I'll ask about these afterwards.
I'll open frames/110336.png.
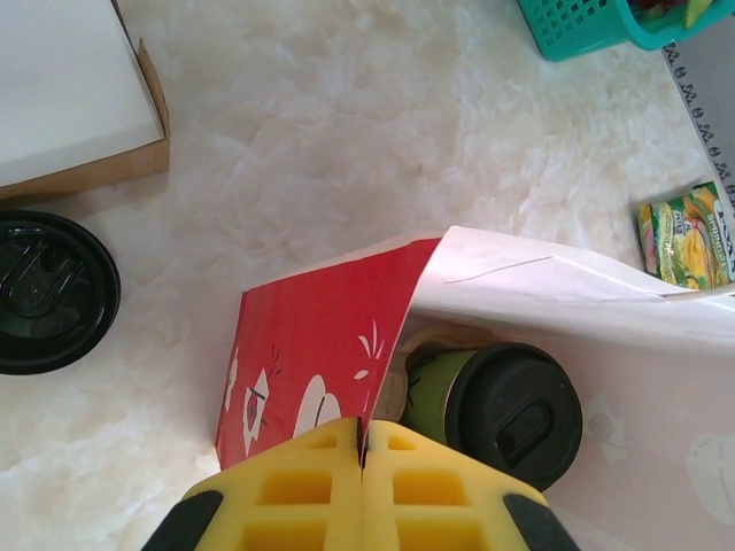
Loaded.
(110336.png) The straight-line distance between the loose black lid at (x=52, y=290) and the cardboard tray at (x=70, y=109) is 0.103 metres.
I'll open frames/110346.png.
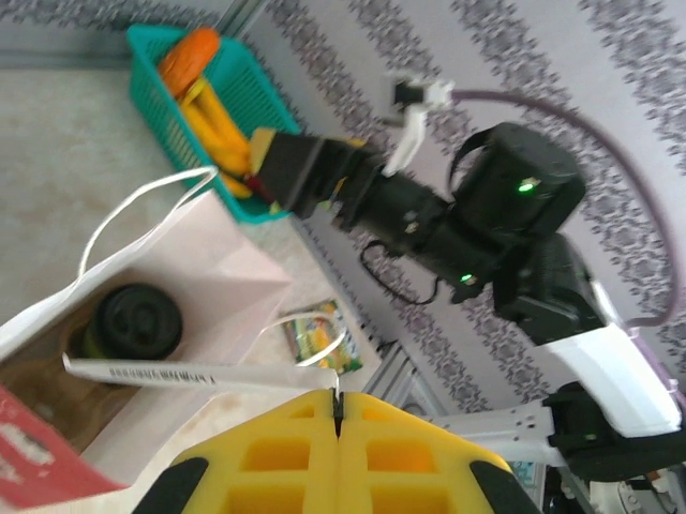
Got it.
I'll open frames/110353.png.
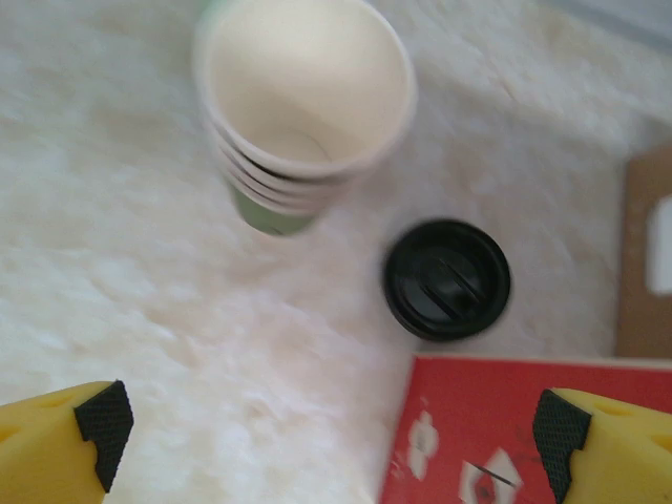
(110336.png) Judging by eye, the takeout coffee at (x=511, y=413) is 0.242 metres from the camera.
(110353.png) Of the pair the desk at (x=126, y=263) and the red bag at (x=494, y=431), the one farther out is the desk.
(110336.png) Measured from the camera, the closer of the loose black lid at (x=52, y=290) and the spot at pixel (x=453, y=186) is the loose black lid at (x=52, y=290).
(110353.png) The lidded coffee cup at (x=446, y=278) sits 0.307 metres from the camera.
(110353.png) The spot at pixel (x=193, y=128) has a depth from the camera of 0.314 metres.
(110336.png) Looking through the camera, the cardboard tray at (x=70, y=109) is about 0.248 metres away.
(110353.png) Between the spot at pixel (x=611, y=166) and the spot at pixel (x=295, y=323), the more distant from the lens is the spot at pixel (x=611, y=166).
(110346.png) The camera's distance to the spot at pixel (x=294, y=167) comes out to 0.291 metres.
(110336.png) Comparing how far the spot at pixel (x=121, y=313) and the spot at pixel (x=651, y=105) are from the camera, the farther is the spot at pixel (x=651, y=105).
